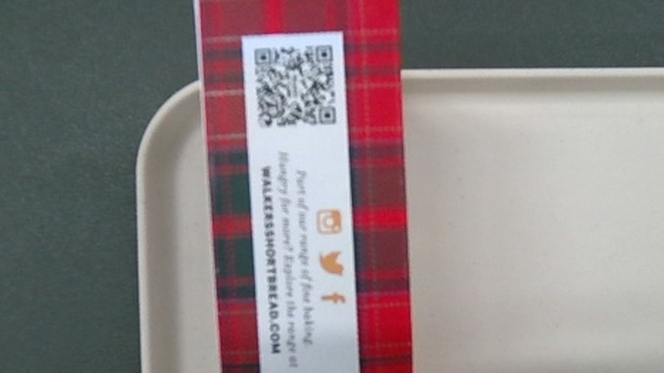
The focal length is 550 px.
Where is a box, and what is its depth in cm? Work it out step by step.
Pixel: (307, 234)
Edge pixels: (215, 272), (406, 261)
Span in pixels = sqrt((406 - 215)^2 + (272 - 261)^2) = 191 px
True span: about 3.6 cm
Distance from the camera = focal length * true span / span in pixels = 550 * 3.6 / 191 = 10.4 cm
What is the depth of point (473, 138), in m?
0.200
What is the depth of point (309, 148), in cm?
10.2
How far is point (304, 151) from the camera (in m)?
0.102
